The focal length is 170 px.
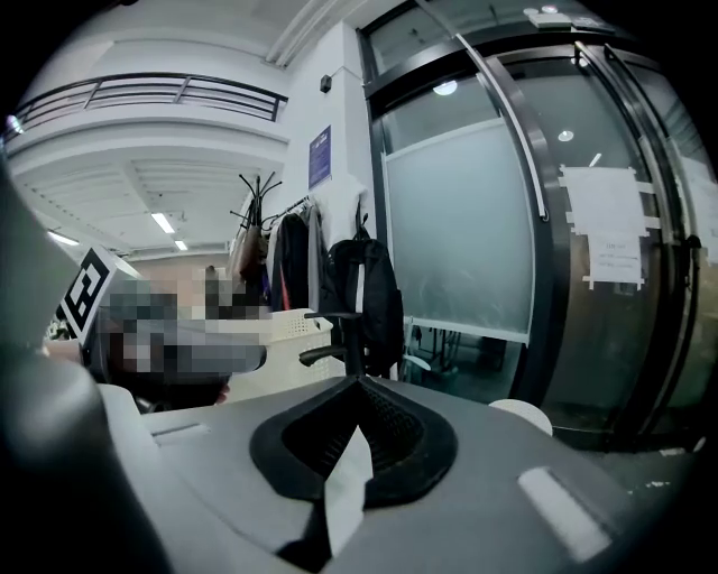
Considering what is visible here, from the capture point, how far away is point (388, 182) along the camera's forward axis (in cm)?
113.4

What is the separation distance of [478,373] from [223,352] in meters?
1.604

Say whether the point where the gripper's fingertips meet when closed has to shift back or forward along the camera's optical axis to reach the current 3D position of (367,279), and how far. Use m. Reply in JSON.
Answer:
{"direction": "forward", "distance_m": 0.515}

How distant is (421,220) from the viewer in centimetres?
101.7

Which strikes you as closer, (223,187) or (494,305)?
(494,305)

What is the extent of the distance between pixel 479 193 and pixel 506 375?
4.088 ft

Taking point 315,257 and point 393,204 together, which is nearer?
point 315,257

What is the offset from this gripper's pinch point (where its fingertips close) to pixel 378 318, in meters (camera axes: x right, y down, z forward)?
(0.071, 0.038, 0.445)

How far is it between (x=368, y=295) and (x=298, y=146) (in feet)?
5.625

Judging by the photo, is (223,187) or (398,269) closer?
(398,269)

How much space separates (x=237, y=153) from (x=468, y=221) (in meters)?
2.141

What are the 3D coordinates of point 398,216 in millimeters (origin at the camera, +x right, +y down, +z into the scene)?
(279, -522, 1122)

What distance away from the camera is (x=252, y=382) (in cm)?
25.1

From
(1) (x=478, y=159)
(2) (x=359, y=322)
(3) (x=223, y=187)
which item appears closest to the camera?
(2) (x=359, y=322)

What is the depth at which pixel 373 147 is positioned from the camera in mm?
1061

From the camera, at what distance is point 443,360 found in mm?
1370

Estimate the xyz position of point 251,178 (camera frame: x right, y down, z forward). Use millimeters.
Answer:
(-1645, -1731, 2081)

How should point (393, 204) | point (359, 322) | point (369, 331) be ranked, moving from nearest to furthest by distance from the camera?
point (359, 322) < point (369, 331) < point (393, 204)

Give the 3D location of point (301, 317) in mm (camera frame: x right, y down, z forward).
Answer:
(-184, 85, 525)

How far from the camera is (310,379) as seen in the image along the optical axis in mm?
312

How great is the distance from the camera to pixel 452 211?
2.855 feet

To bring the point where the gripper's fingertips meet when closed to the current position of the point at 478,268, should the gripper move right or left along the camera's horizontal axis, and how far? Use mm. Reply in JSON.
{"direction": "right", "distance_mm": 663}

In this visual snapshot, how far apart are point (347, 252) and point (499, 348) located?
124.4 centimetres

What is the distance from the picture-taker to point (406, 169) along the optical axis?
1.020 metres

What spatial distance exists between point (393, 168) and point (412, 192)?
0.271 meters

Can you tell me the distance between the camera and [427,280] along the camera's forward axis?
104.1cm

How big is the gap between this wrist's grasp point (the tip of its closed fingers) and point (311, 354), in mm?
191
